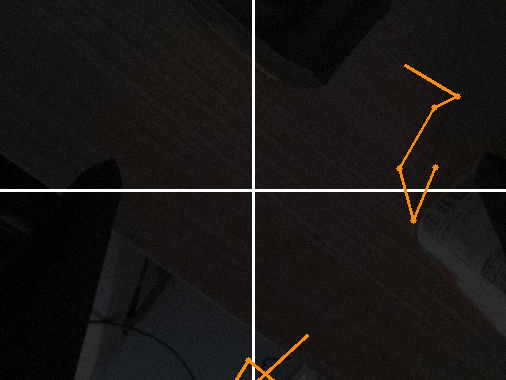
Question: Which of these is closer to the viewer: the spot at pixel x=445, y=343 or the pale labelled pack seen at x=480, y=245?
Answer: pale labelled pack seen at x=480, y=245

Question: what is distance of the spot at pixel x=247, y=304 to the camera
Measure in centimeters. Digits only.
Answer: 23.9

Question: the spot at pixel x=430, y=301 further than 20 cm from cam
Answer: yes

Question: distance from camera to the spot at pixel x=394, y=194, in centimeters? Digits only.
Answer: 22.9

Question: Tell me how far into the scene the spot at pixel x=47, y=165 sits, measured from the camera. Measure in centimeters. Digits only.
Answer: 22.0

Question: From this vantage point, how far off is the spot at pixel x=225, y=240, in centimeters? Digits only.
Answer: 23.1

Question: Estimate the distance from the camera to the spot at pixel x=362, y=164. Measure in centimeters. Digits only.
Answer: 22.5

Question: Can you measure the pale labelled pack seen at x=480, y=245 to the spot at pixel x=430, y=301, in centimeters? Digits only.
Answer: 6.8

